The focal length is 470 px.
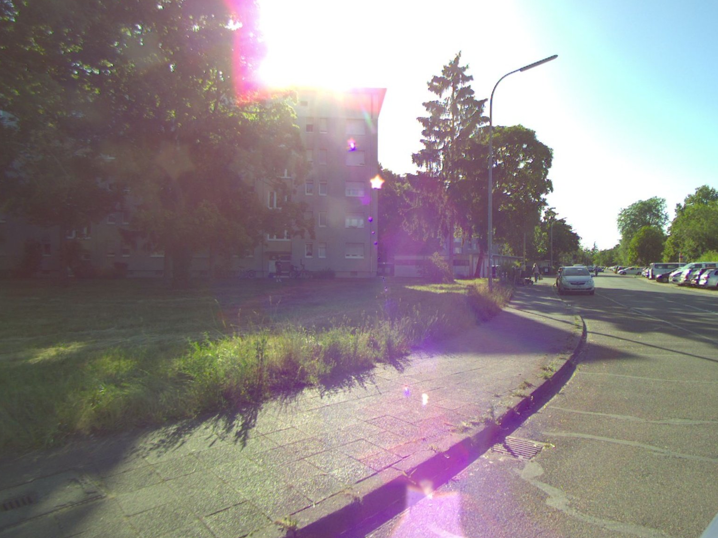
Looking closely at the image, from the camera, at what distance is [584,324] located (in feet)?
39.5

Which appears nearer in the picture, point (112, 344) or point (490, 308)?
point (112, 344)

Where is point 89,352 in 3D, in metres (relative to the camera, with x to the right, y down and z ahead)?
(-3.72, 1.11, 6.63)

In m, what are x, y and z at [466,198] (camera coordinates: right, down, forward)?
(7.66, -4.80, 32.68)

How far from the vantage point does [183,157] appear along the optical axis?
22468 millimetres

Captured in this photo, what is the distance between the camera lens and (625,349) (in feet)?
28.1

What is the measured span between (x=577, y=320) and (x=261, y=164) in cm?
1513

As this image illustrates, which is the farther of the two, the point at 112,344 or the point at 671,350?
the point at 671,350

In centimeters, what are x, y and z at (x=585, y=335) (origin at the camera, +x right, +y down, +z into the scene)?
(502, 140, 1009)

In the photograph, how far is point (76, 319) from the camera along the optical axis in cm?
1110

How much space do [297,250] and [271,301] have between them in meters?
23.3

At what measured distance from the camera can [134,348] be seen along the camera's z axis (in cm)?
697

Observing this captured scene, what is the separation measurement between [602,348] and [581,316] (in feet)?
16.5

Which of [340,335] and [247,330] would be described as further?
[247,330]

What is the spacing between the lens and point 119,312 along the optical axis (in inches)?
527

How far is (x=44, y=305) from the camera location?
1604 centimetres

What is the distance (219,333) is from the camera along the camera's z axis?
838 centimetres

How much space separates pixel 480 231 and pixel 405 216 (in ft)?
18.4

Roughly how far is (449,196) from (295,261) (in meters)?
14.6

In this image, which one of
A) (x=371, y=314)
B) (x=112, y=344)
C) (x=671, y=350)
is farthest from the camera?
(x=371, y=314)

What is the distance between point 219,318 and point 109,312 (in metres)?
3.88

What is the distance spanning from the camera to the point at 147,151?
19960 mm

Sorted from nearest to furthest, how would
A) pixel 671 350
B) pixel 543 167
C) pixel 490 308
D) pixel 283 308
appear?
pixel 671 350 → pixel 490 308 → pixel 283 308 → pixel 543 167
